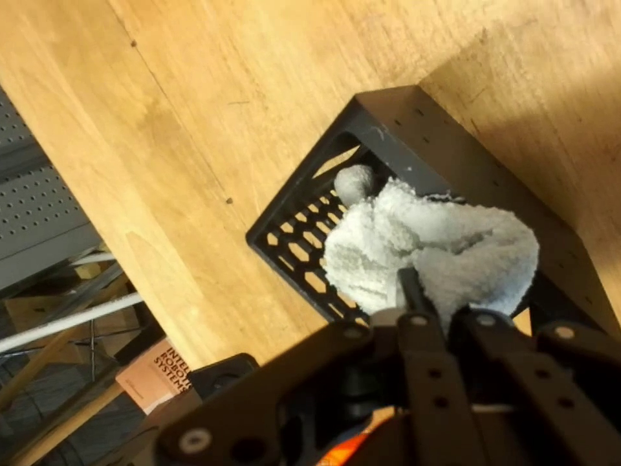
**What's the depth of the upright black box at (440, 139) in this frame? Reply in plain English.**
I'd estimate 224 millimeters.

**So which is further, point (4, 361) or the towel at (483, 265)? Reply in plain English.**
Point (4, 361) is more distant.

**Is point (578, 426) or point (535, 24) the nearer one? Reply in plain English.**
Point (578, 426) is closer.

**Work out how far point (27, 371) is from the camera's viewpoint. Reply in plain English.**
Maybe 1247 millimeters.

